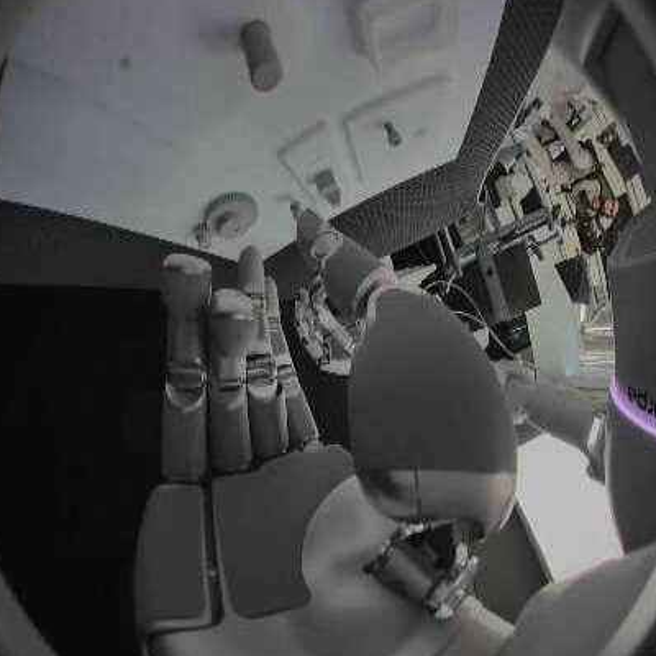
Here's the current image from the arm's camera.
Input: what is distance of the point at (332, 86) to the camera
Give it in cm.
Output: That's 13.4 centimetres.
Input: How much distance lies between the point at (450, 123) and the point at (351, 222), point to point? Give it in cm.
Output: Roughly 22.7 centimetres.
Input: The point at (294, 284) vs the point at (450, 123): how much deeper into the scene is the first? Give it in cm.
Output: Something like 41.1 centimetres.
Input: Compute the depth of the point at (177, 145) in camera coordinates. Give it in cm.
Output: Looks like 12.1 centimetres.
Input: How long would a straight line from the point at (474, 133) to the point at (294, 284) be? Give it in cm.
Output: 51.3 centimetres or so.
Input: Distance of the point at (474, 133) from the lens? Give it in cm.
Output: I'd say 23.6 centimetres.
Input: What's the camera depth reading for the point at (351, 222)? Give it in cm.
Output: Somewhere near 40.0 centimetres.
